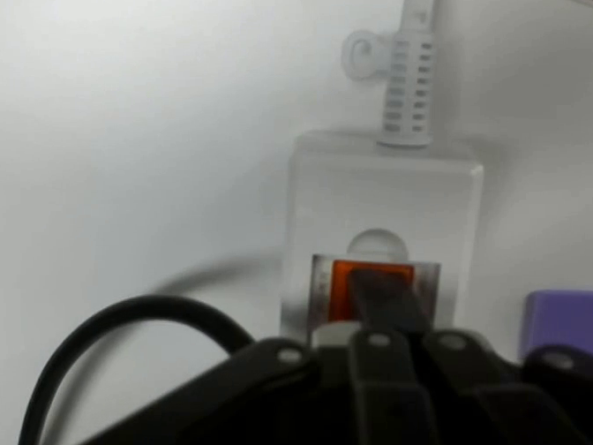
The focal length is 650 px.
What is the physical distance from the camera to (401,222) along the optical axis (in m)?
0.17

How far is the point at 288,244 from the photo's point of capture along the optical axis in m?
0.17

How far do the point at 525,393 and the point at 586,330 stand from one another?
0.396ft

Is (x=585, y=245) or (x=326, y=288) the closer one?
(x=326, y=288)

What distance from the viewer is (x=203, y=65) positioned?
198 mm

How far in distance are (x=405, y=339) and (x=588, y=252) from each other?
10.3 centimetres

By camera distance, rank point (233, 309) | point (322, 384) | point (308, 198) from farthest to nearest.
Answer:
point (233, 309) → point (308, 198) → point (322, 384)

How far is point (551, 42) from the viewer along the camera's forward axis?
0.622 feet

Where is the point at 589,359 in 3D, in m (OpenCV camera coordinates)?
(0.055, 0.026, 0.123)

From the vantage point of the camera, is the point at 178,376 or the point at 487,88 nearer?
the point at 487,88

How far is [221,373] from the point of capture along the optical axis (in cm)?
11.3

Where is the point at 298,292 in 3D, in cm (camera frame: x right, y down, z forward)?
(0.0, 1.9, 17.2)

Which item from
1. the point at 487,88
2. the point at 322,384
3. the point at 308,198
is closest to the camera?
the point at 322,384

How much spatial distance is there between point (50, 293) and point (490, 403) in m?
0.17

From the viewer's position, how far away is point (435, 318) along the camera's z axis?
172 millimetres

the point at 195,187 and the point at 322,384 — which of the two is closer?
the point at 322,384

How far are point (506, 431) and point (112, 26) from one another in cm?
16.2

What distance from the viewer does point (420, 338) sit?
5.20 inches

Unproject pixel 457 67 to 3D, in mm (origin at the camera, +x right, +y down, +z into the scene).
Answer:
(47, -45, 193)

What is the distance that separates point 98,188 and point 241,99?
0.185ft

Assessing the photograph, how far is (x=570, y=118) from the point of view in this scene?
0.640 ft

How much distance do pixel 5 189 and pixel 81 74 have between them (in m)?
0.05

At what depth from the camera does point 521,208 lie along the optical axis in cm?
20.3
